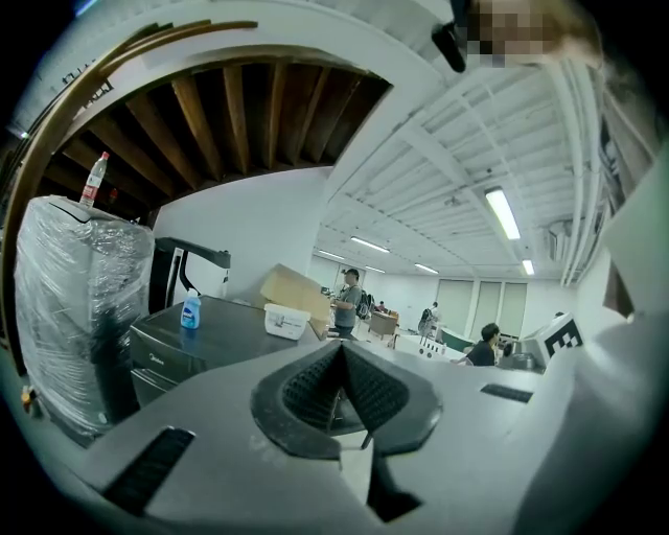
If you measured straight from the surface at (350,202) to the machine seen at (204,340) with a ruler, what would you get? 273.3 centimetres
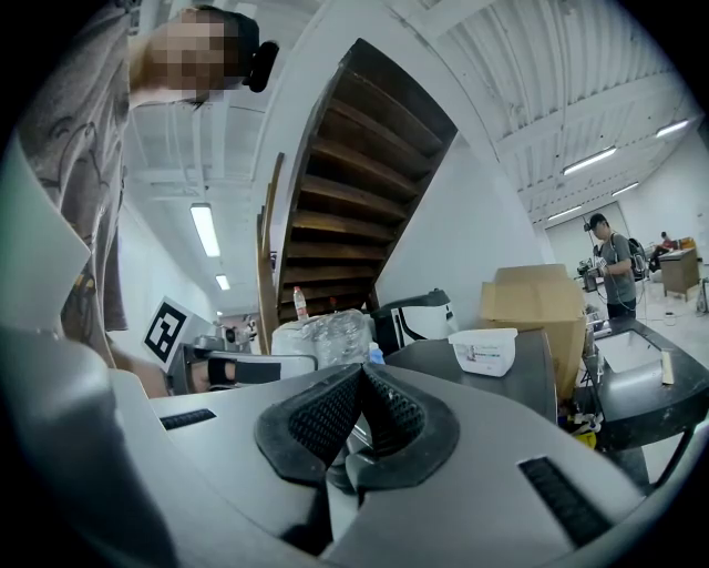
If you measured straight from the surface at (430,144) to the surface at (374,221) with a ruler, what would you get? 93.1 centimetres
